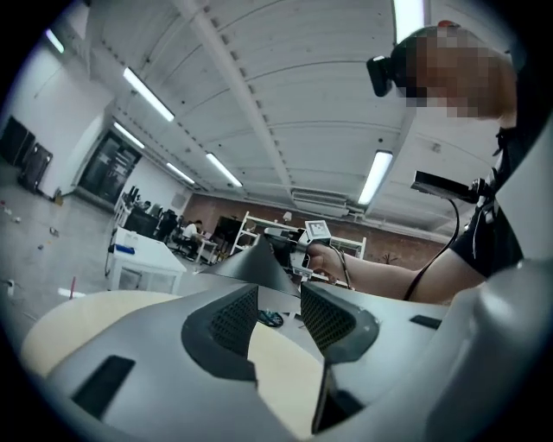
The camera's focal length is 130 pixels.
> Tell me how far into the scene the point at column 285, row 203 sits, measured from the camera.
About 3.93m from the camera.
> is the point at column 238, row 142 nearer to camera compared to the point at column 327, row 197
yes
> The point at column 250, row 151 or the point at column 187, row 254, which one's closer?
The point at column 250, row 151 sits closer.
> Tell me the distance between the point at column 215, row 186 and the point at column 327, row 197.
They're about 3.97m apart.
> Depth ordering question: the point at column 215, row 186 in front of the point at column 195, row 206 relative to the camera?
yes
